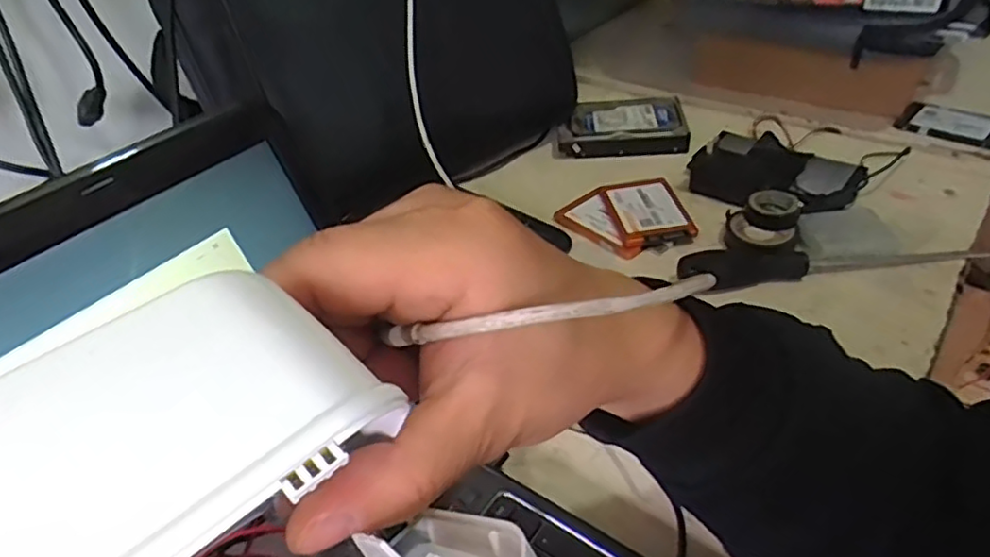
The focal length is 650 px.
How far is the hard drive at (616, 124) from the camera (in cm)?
76.5
